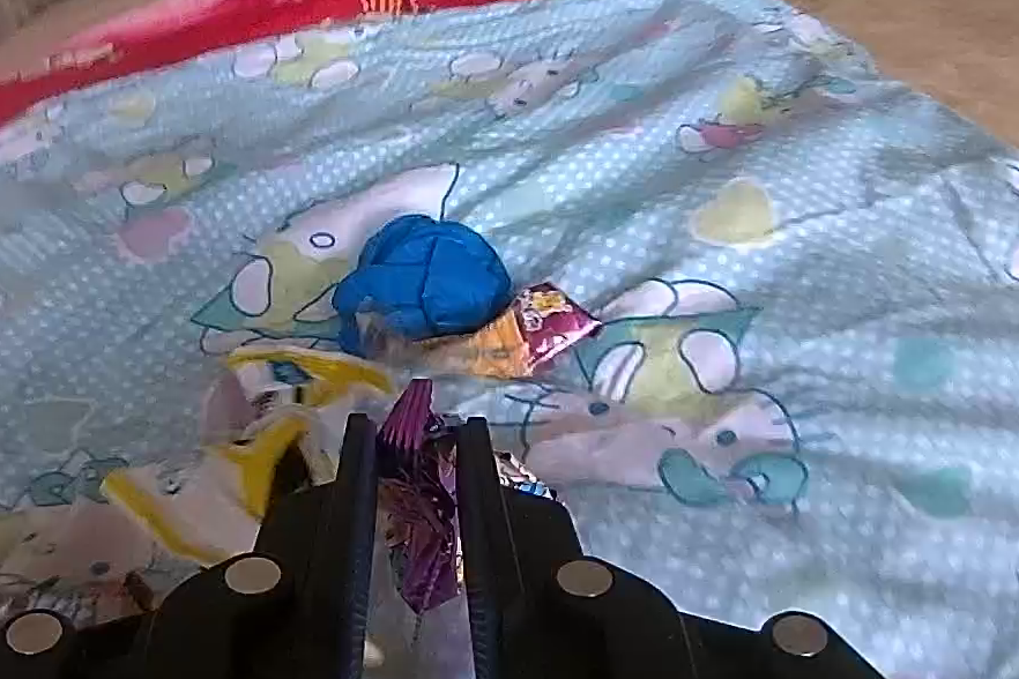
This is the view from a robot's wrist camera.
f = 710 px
(1) Of the purple wrapper at pixel column 423, row 524 and the orange-pink wrapper at pixel column 533, row 331, which sits deeper in the scene?
A) the orange-pink wrapper
B) the purple wrapper
Solution: A)
(2) The blue bag at pixel column 423, row 282 — how wide is it in reality?
A) 13.0cm
B) 6.9cm
Solution: B)
(3) Compute the norm of the vector from the blue bag at pixel column 423, row 282 to the orange-pink wrapper at pixel column 533, row 331.
A) 2.6cm
B) 4.6cm
Solution: B)
